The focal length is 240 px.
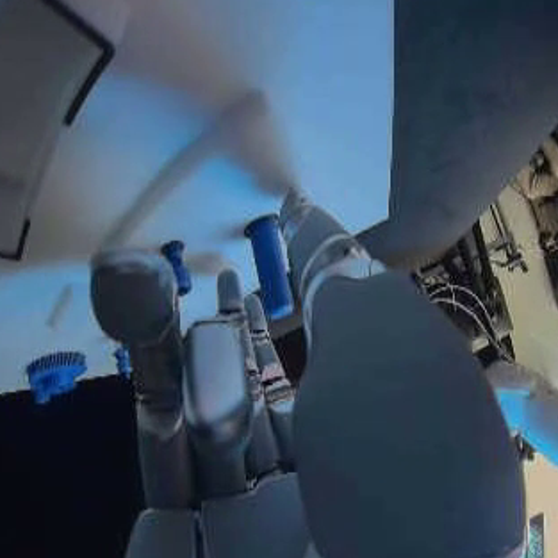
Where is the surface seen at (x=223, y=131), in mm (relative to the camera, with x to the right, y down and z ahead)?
(-21, -43, 84)

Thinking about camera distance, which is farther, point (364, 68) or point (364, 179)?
point (364, 179)

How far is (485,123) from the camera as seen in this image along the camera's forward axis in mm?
120

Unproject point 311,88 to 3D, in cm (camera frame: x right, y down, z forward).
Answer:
(1.0, -5.8, 8.2)

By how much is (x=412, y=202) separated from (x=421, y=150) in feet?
0.249

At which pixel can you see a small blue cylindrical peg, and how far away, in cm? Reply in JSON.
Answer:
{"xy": [271, 259], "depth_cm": 12.7}

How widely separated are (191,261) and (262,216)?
48 mm

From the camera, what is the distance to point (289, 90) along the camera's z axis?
0.081m

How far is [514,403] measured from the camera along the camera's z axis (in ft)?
0.967

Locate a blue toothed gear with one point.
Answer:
(57, 373)

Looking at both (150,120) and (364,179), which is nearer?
(150,120)

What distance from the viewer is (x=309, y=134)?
102 millimetres

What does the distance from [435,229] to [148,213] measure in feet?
1.147

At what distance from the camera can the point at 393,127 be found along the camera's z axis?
116 mm

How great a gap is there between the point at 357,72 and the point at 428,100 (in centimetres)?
5.3

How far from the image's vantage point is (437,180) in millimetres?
181

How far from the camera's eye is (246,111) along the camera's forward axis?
0.268 feet

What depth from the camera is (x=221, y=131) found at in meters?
0.084
